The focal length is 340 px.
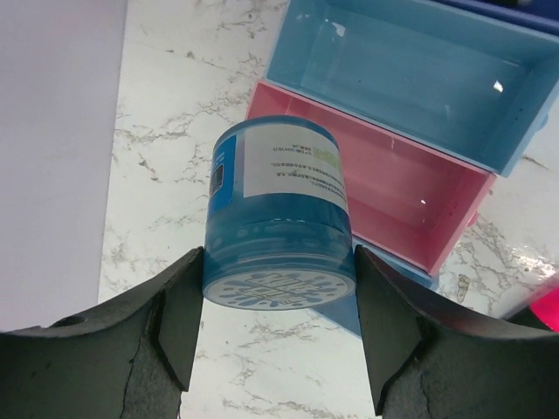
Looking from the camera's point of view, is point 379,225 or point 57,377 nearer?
point 57,377

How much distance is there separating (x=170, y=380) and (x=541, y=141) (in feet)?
0.93

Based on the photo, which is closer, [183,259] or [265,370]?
[183,259]

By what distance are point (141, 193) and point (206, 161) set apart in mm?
105

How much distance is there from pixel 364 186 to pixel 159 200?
238mm

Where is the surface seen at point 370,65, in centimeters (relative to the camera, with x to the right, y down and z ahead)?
(7.0, -11.7, 27.5)

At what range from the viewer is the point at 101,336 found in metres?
0.06

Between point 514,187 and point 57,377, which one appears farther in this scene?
point 514,187

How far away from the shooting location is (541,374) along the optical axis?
0.04m

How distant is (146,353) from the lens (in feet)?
0.26

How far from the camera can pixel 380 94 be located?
27.7cm

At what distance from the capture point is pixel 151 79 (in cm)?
36.3

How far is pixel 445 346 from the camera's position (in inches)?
2.44

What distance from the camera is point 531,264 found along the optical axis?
0.877 ft

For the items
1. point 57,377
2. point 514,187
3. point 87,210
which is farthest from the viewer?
point 87,210

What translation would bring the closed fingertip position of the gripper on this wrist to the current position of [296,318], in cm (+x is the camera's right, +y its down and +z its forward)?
(1.4, 9.6, 21.5)

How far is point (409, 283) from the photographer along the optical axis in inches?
3.96

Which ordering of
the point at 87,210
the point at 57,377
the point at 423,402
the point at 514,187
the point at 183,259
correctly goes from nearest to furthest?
the point at 57,377, the point at 423,402, the point at 183,259, the point at 514,187, the point at 87,210

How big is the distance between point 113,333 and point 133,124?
1.216 feet

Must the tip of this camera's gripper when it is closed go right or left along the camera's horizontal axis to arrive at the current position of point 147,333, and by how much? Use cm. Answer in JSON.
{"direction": "left", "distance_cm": 3.1}

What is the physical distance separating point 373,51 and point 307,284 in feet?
0.73

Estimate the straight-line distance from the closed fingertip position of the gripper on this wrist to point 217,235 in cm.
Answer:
3.4

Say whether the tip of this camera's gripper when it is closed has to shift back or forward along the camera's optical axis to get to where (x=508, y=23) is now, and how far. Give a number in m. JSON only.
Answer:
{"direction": "forward", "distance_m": 0.032}

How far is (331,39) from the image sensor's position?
0.28 meters

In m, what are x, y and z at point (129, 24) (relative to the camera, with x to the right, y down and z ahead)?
(-0.163, -0.196, 0.356)

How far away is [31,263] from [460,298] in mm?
436

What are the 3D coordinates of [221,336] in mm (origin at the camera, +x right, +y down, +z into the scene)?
(-76, 152, 412)
